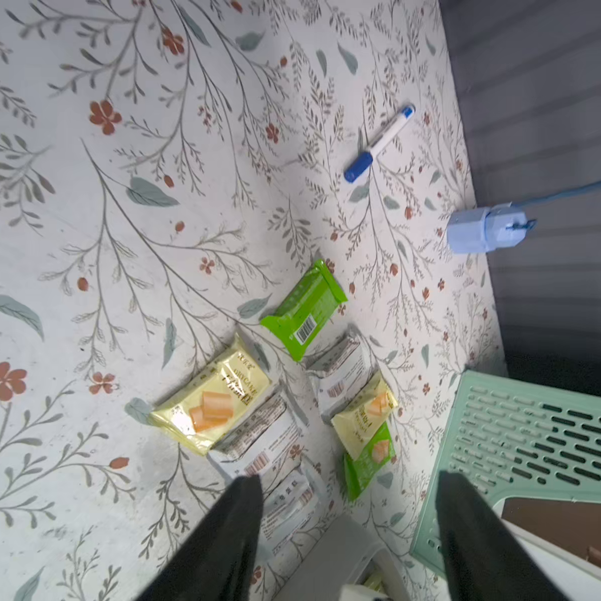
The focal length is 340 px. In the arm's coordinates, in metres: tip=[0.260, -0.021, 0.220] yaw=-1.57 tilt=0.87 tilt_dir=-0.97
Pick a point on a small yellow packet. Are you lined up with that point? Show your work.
Small yellow packet: pixel (203, 409)
Spot straight below the gripper: (145, 370)
Error right in the picture ~ 0.034 m
Error up in the picture ~ -0.030 m
Picture right, in the arm's axes = (cos(yaw), sin(yaw)) = (cos(-1.57), sin(-1.57)) = (0.001, -1.000)
Picture up, in the arm's axes = (-sin(yaw), cos(yaw)) = (1.000, 0.001)
Move = error right * picture right + error up * picture up = 0.034 * (0.001, -1.000) + (-0.030) * (1.000, 0.001) = (-0.030, -0.034) m
Goal = tip + move = (0.260, -0.021) + (-0.030, -0.034) = (0.230, -0.055) m
Distance to move = sqrt((-0.030)**2 + (-0.034)**2) = 0.045 m
Lined up (within 0.02 m)? 0.045 >= 0.02, so no
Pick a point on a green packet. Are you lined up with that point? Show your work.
Green packet: pixel (317, 295)
Spot straight below the gripper: (145, 370)
Error right in the picture ~ 0.143 m
Error up in the picture ~ 0.050 m
Picture right, in the arm's axes = (cos(yaw), sin(yaw)) = (cos(-1.57), sin(-1.57)) = (0.001, -1.000)
Picture up, in the arm's axes = (-sin(yaw), cos(yaw)) = (1.000, 0.001)
Move = error right * picture right + error up * picture up = 0.143 * (0.001, -1.000) + 0.050 * (1.000, 0.001) = (0.050, -0.143) m
Goal = tip + move = (0.260, -0.021) + (0.050, -0.143) = (0.310, -0.164) m
Distance to move = sqrt(0.050**2 + (-0.143)**2) = 0.151 m
Lined up (within 0.02 m)? 0.151 >= 0.02, so no
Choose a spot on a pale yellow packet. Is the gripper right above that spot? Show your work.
Pale yellow packet: pixel (357, 422)
Spot straight below the gripper: (145, 370)
Error right in the picture ~ 0.194 m
Error up in the picture ~ -0.079 m
Picture right, in the arm's axes = (cos(yaw), sin(yaw)) = (cos(-1.57), sin(-1.57)) = (0.001, -1.000)
Picture up, in the arm's axes = (-sin(yaw), cos(yaw)) = (1.000, 0.001)
Move = error right * picture right + error up * picture up = 0.194 * (0.001, -1.000) + (-0.079) * (1.000, 0.001) = (-0.079, -0.194) m
Goal = tip + move = (0.260, -0.021) + (-0.079, -0.194) = (0.181, -0.215) m
Distance to move = sqrt((-0.079)**2 + (-0.194)**2) = 0.209 m
Lined up (within 0.02 m)? 0.209 >= 0.02, so no
